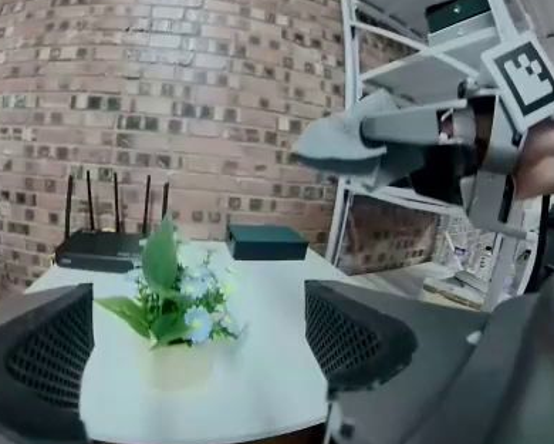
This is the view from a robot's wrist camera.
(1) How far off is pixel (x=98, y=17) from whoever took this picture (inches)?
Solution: 13.4 inches or so.
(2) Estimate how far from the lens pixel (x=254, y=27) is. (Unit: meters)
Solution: 0.590 meters or so.
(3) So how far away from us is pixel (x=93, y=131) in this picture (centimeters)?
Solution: Around 46.2 centimeters.
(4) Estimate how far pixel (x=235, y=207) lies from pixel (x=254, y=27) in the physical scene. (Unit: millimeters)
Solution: It's about 665 millimeters.
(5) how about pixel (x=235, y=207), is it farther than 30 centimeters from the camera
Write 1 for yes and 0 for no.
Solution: 1
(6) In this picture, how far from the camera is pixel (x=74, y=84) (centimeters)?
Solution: About 38.4 centimeters.
